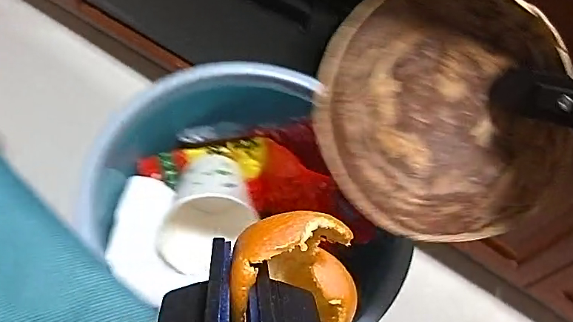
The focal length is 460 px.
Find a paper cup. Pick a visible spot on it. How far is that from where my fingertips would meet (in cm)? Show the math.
Where the fingertips would meet: at (231, 256), depth ≈ 13.1 cm
Paper cup: at (211, 204), depth ≈ 32.0 cm
Ahead = object depth - fingertip depth = 32.0 - 13.1 = 18.9 cm
Right of the fingertips ≈ -1.5 cm
Down from the fingertips ≈ 1.2 cm
Distance = sqrt(ahead^2 + right^2 + down^2) = sqrt(18.9^2 + (-1.5)^2 + 1.2^2) = 19.0 cm
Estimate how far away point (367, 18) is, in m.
0.155
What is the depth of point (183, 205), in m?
0.323
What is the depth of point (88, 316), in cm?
20.5
